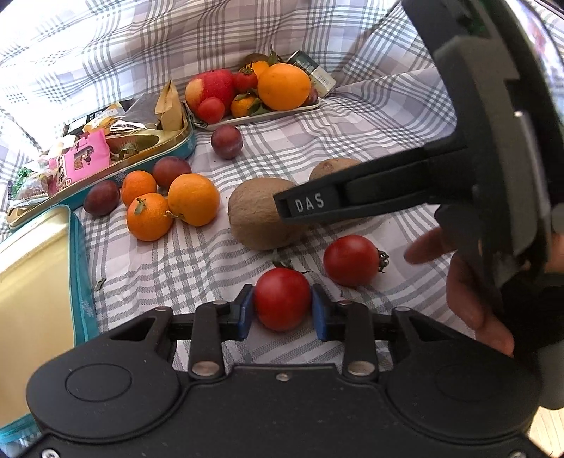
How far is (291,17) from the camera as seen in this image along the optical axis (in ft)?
1.101

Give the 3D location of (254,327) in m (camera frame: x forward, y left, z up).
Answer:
(0.151, 0.019, -0.059)

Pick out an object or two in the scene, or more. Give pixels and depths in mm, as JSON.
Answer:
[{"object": "white tray", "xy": [282, 110], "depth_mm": 324}, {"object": "red tomato", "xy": [282, 298], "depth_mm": 127}, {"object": "teal tin", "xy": [155, 159], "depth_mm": 248}]

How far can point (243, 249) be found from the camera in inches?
7.47

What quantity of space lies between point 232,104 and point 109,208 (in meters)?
0.206

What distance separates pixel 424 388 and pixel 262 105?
1.143 ft

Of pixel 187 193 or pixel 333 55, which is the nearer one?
pixel 187 193

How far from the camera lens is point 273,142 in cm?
29.6

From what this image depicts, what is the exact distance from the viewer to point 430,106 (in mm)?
284

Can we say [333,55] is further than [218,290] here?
Yes

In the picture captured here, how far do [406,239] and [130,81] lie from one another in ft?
1.555

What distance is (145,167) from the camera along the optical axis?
0.247 metres

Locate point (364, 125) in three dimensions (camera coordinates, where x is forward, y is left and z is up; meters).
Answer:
(0.321, -0.106, 0.139)

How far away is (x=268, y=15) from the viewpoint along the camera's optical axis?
12.68 inches

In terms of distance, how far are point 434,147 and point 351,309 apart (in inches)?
2.61

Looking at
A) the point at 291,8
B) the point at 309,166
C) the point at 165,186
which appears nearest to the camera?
the point at 165,186

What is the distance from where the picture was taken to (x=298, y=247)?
0.629 feet

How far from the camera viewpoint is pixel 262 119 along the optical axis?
0.331 meters
